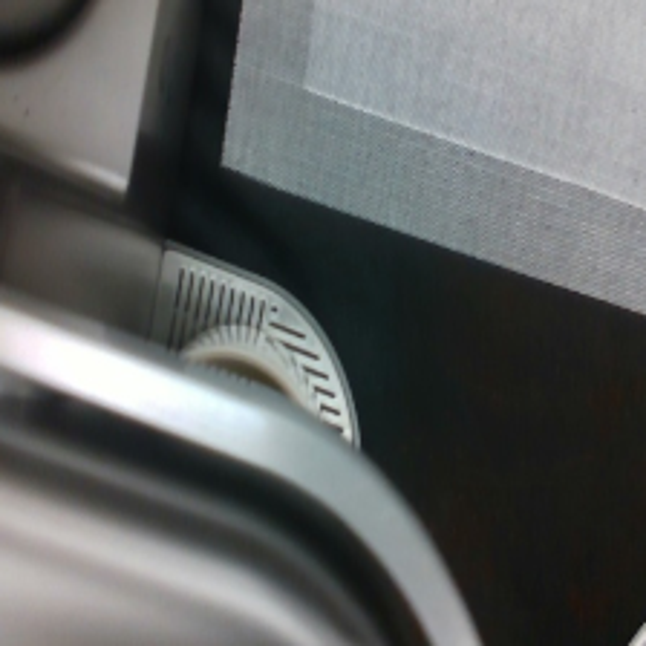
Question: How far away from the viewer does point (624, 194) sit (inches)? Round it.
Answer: 17

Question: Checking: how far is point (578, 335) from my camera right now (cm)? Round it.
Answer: 43

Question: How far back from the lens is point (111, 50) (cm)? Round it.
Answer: 27

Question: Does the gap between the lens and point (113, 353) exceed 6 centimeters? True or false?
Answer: true

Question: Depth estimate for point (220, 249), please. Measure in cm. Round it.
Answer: 41

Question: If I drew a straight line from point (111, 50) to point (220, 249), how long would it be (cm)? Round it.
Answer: 14

